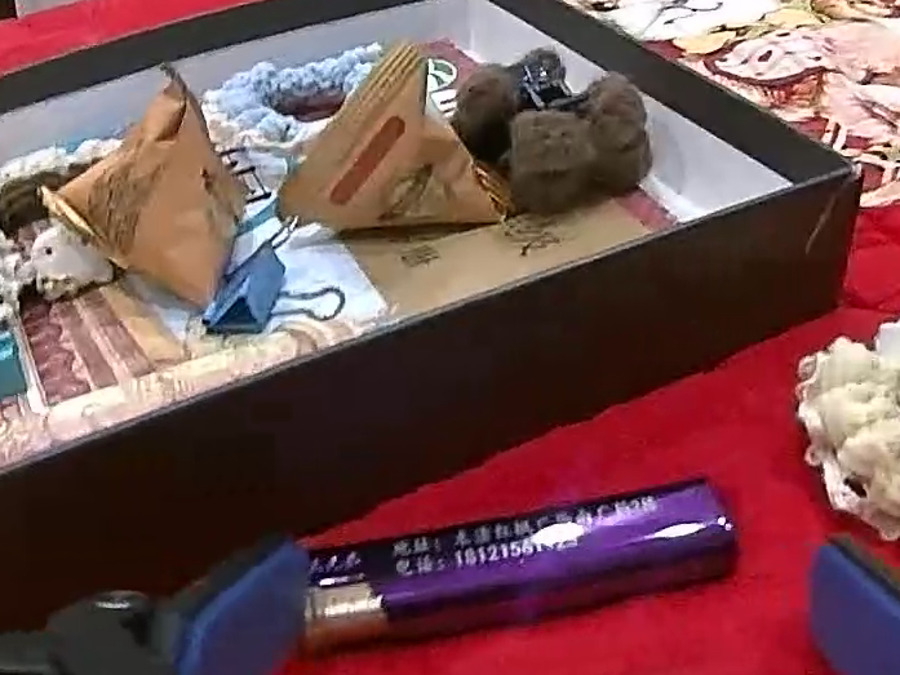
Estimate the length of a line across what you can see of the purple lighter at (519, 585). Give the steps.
Real span ~ 2.0 cm
Endpoints: (507, 516), (527, 624)
Span in pixels = sqrt((527 - 507)**2 + (624 - 516)**2) = 110 px
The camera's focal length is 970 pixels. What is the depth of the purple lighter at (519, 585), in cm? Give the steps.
Depth = focal length * real span / span in pixels = 970 * 2.0 / 110 = 17.6 cm
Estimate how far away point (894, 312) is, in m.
0.241
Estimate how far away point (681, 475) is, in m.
0.195
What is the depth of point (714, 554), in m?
0.169
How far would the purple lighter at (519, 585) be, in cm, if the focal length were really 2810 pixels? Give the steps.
Depth = focal length * real span / span in pixels = 2810 * 2.0 / 110 = 51.1 cm
